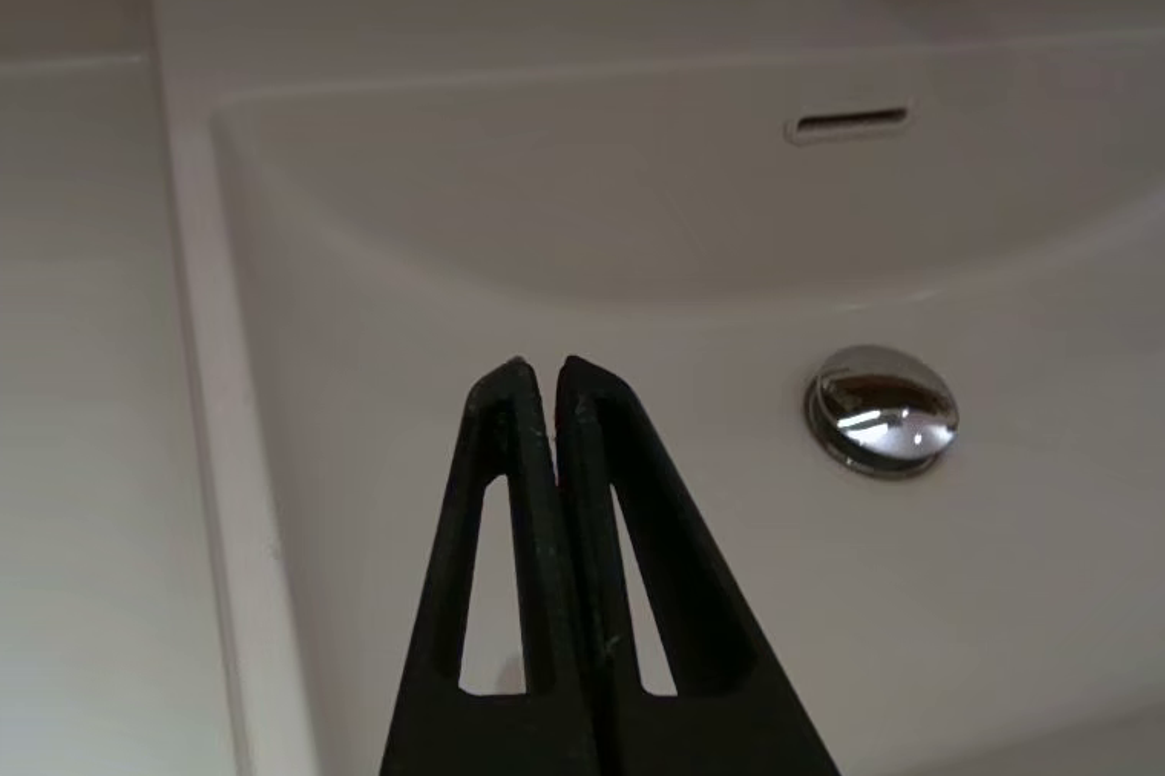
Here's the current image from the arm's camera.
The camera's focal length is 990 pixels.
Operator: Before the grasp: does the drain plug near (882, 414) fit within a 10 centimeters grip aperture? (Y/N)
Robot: Y
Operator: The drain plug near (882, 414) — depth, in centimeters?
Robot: 45.5
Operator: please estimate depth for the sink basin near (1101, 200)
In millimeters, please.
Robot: 508
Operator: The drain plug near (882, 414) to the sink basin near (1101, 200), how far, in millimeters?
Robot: 188
